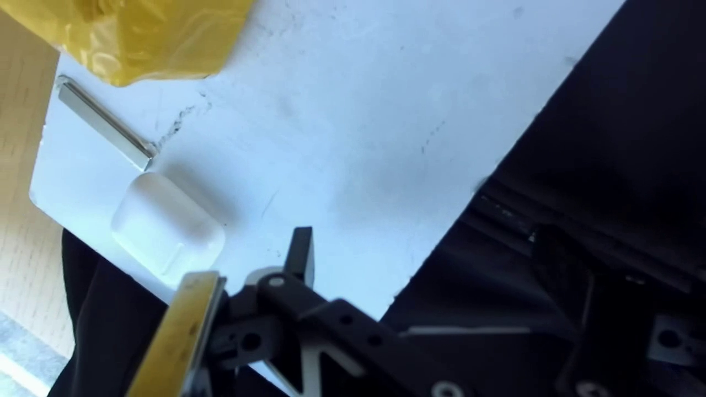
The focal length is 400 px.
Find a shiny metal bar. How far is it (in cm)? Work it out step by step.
Pixel: (104, 124)
Edges: (56, 79), (149, 161)
Apparent size = √((149 - 56)² + (161 - 79)²) = 124 px
Physical size ≈ 6.2 cm
Distance = focal length × physical size / apparent size = 400 × 6.2 / 124 = 20.0 cm
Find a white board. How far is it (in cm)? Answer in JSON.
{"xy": [342, 138], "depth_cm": 17.1}
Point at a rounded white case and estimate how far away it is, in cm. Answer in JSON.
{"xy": [165, 226], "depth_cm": 18.5}
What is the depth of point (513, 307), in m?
0.18
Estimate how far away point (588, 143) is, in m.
0.15
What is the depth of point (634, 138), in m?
0.15
